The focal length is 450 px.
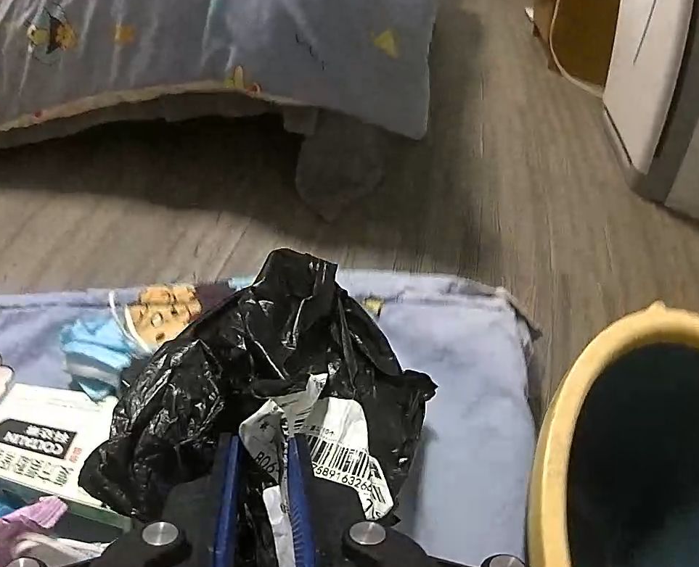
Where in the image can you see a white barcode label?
[342,456]

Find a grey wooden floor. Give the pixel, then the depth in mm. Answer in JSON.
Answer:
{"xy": [153, 230], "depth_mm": 702}

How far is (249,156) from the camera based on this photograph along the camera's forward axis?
2.747 ft

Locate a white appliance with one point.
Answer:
(684,63)

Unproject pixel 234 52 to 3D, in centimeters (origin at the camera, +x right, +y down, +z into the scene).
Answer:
(-14.0, -32.3, 54.2)

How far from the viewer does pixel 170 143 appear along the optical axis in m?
0.889

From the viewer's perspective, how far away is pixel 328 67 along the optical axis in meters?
0.530

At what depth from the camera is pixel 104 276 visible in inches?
24.85

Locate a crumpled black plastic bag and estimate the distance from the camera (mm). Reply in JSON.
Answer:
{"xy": [261, 367], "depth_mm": 141}

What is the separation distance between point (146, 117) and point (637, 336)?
80.2 cm

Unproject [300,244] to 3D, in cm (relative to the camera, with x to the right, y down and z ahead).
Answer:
(-7.3, -5.9, 66.9)

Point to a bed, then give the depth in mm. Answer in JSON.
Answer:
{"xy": [153, 14], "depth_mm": 547}

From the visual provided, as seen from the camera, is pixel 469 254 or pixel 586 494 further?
pixel 469 254

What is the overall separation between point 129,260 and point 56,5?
1.693ft

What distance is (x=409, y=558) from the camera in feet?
0.222

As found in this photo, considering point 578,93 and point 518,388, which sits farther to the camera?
point 578,93

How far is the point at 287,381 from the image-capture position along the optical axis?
5.45 inches

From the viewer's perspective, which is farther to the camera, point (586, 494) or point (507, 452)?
point (586, 494)

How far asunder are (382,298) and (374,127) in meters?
0.476

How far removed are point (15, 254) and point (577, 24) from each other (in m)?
1.609

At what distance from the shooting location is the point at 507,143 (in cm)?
89.2

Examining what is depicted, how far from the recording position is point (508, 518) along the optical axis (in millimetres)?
194
